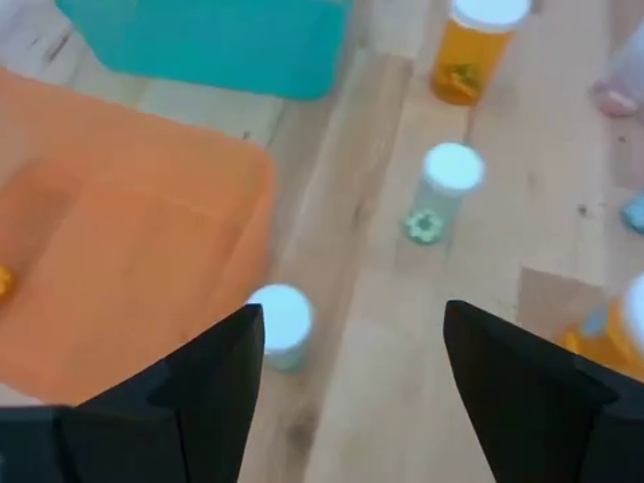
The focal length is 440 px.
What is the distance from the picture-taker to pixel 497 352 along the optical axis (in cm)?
8.0

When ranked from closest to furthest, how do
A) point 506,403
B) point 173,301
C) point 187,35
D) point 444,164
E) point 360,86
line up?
point 506,403 < point 444,164 < point 173,301 < point 187,35 < point 360,86

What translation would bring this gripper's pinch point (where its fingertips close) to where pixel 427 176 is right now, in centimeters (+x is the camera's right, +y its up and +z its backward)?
(4.2, 5.1, -9.7)

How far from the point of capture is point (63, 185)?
0.857 feet

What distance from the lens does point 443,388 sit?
0.716 feet

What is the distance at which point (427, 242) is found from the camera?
253mm

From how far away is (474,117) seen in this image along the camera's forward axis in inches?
11.77

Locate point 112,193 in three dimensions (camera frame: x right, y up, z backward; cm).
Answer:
(-12.8, 2.9, -26.0)

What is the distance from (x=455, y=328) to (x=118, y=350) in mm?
184

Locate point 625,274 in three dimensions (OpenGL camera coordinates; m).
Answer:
(0.173, -0.019, -0.250)

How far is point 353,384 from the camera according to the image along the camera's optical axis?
8.57 inches

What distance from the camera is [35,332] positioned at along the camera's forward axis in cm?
22.1

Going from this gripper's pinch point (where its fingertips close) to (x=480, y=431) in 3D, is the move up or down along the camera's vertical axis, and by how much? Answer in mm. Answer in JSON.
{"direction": "down", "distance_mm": 18}

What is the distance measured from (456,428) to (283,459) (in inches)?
3.32

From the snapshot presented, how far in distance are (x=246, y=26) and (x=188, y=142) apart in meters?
0.09

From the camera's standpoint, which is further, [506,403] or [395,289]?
[395,289]

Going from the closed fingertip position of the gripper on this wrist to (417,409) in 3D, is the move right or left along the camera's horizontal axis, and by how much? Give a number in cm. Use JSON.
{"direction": "right", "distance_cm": 4.0}

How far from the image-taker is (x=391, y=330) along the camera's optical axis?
0.756ft

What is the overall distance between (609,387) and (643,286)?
140 mm

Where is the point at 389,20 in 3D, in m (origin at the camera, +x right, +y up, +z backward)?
(0.053, 0.173, -0.342)

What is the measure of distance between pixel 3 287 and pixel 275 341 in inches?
6.53

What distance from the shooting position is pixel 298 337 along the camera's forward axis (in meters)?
0.17

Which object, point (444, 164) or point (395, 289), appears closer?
point (444, 164)

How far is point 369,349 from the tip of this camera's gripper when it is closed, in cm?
12.3

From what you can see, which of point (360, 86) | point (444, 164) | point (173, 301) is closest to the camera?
point (444, 164)

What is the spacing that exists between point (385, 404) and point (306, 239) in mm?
99

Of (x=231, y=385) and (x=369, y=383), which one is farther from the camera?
(x=369, y=383)
